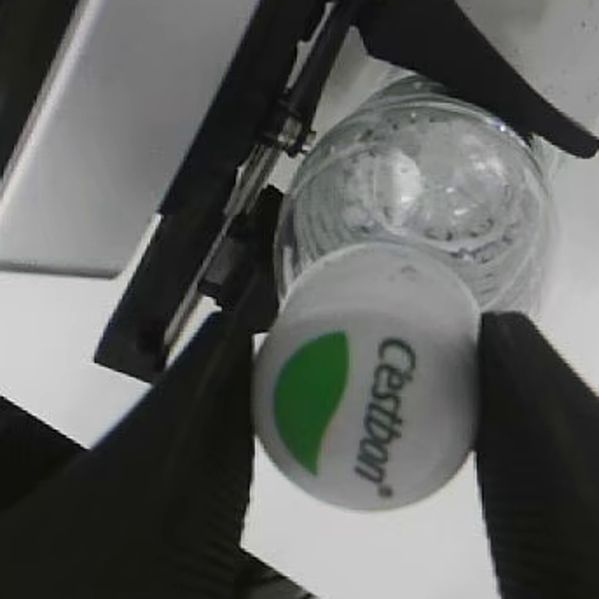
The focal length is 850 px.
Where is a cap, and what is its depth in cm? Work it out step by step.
Pixel: (365, 402)
Opposite edges: (361, 511), (370, 242)
Size in the image = √((370 − 361)² + (511 − 242)²) = 269 px
Real size ≈ 3.6 cm
Distance from the camera = focal length × real size / size in the image = 850 × 3.6 / 269 = 11.4 cm
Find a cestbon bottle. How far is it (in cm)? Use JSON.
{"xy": [418, 203], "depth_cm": 17.5}
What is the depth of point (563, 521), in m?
0.079
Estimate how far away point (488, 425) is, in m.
0.112
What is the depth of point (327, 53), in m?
0.196
